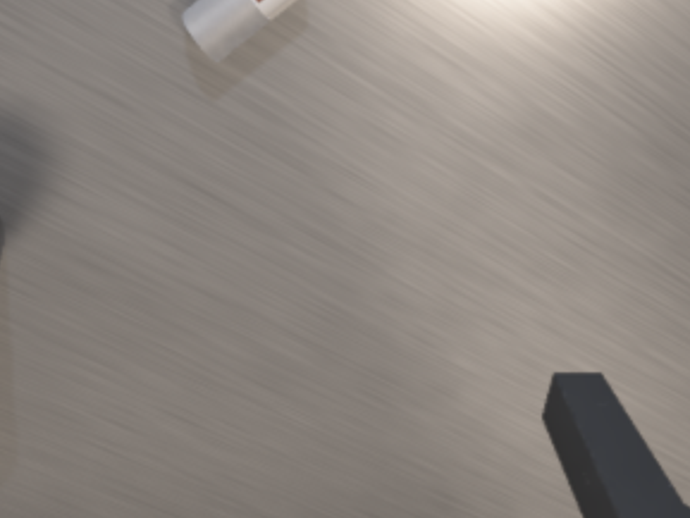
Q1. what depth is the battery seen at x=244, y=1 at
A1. 0.369 m

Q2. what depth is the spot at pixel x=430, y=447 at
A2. 0.546 m

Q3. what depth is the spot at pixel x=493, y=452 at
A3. 0.552 m

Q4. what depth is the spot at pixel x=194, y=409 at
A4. 0.515 m

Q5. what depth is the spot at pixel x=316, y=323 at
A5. 0.489 m

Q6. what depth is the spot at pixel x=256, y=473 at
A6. 0.547 m

